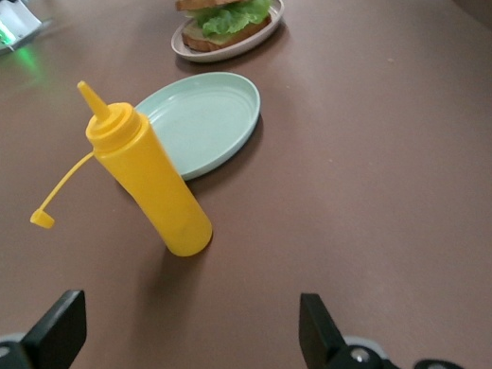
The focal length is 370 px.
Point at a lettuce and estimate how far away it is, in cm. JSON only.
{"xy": [231, 18], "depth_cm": 57.6}
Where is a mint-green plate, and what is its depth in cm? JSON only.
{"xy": [203, 115], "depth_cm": 47.9}
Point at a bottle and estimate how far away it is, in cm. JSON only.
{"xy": [128, 149], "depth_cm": 24.8}
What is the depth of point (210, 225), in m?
0.342
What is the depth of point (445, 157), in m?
0.318
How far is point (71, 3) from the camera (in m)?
1.230
